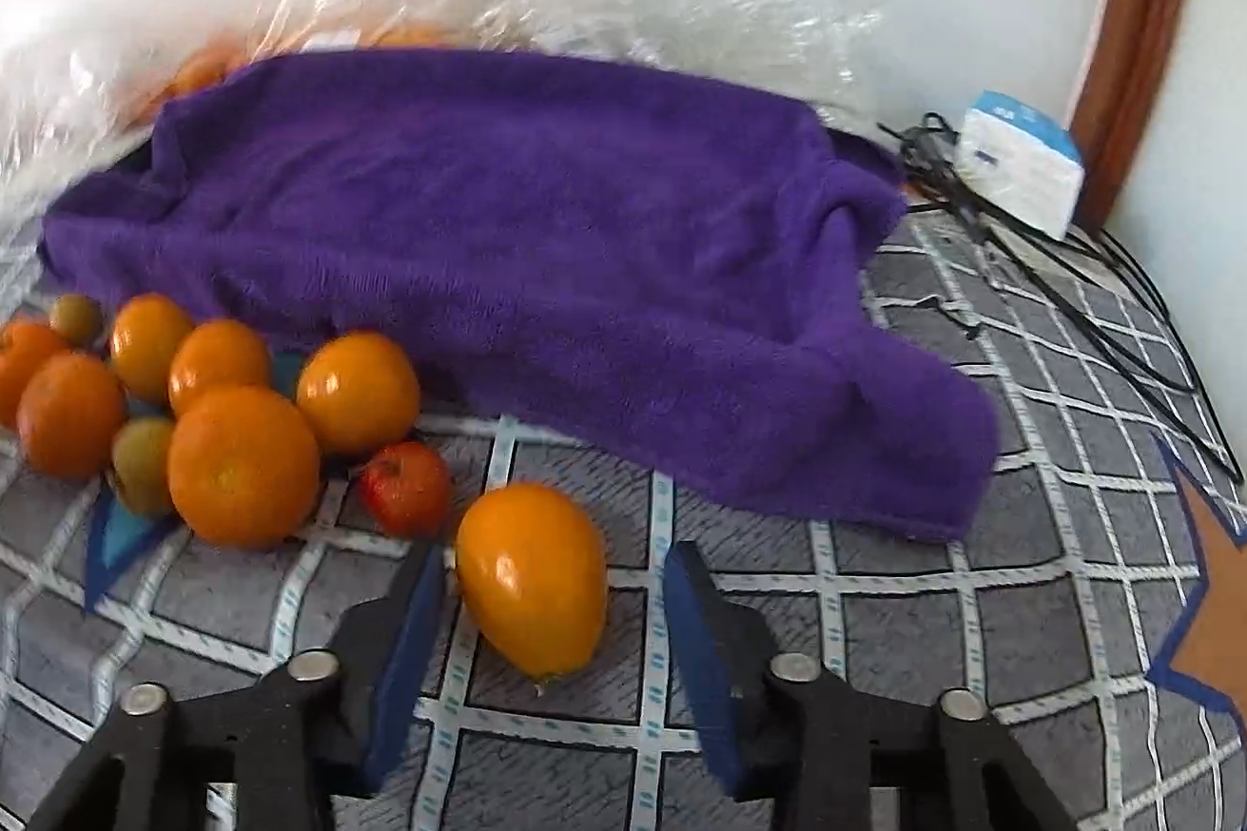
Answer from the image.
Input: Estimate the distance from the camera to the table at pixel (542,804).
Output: Roughly 97 mm
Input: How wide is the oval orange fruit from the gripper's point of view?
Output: Roughly 31 mm
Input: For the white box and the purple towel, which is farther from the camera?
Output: The white box
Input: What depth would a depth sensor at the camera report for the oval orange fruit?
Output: Roughly 109 mm
